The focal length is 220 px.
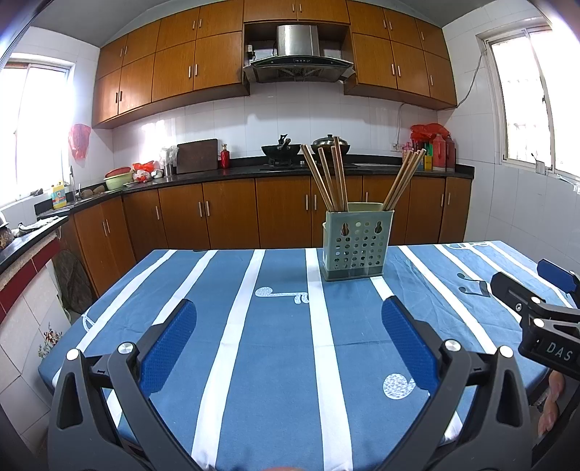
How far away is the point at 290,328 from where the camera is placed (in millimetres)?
316

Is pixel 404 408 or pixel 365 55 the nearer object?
pixel 404 408

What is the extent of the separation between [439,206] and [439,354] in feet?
6.549

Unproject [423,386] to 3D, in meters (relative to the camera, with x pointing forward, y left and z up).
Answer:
(0.060, -0.052, -0.059)

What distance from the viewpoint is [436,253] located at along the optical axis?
20.63 inches

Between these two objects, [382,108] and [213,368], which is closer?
[213,368]

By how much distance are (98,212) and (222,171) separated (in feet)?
3.464

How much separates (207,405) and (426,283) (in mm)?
447

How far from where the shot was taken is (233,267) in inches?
19.84

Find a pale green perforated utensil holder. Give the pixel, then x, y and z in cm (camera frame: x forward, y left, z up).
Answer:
[354,246], at (41.8, -12.6, -2.3)

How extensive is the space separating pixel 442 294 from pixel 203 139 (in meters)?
2.153

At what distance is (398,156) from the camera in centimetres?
199.7

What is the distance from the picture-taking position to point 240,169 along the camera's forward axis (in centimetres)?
167.0

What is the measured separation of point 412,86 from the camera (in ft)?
4.677

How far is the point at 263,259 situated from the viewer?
53.9cm

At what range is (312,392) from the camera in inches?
8.19

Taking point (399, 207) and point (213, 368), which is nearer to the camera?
point (213, 368)

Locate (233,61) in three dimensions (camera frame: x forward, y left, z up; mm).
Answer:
(1330, 436, 1366)

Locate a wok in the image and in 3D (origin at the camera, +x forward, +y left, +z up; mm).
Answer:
[281,149], at (1562, 58, 633)
